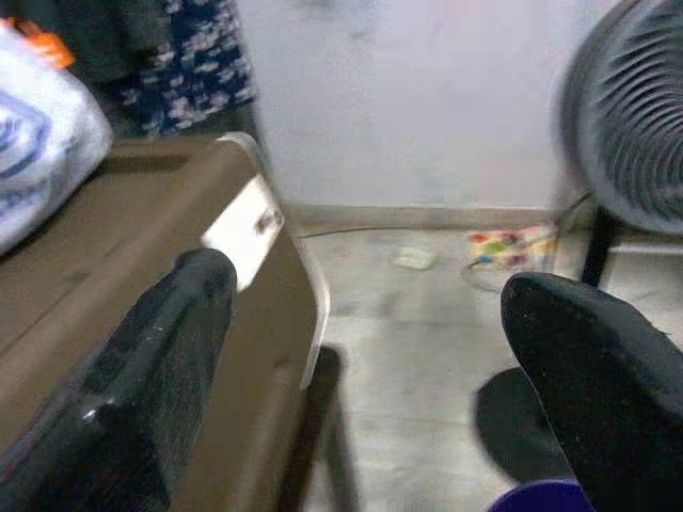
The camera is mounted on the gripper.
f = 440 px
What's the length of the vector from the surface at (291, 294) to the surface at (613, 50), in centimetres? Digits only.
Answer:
36.7
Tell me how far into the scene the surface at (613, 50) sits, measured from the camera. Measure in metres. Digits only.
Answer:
0.393
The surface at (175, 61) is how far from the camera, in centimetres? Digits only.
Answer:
87.8
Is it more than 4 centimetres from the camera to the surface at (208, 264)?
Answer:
Yes.
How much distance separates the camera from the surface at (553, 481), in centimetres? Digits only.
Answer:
50.5
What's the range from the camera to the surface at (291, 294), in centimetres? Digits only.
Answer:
38.1
